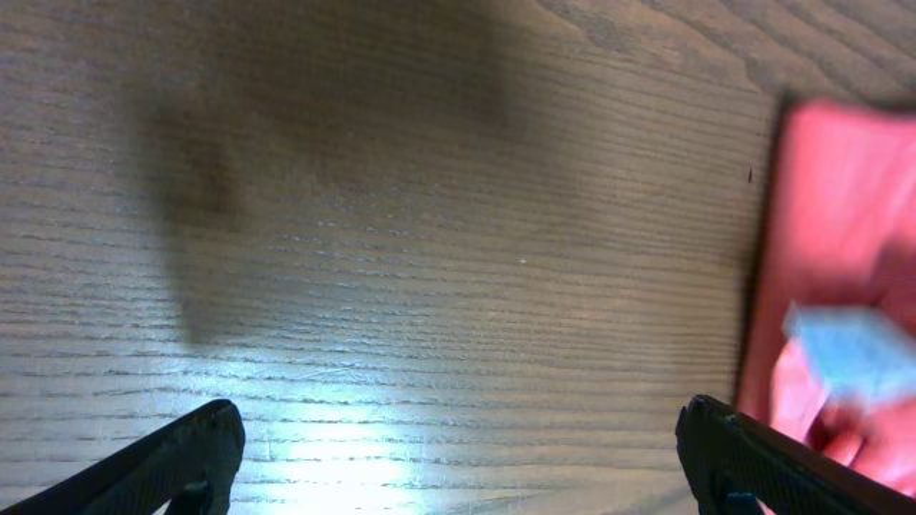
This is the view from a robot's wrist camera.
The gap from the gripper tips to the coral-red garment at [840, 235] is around 231 millimetres.
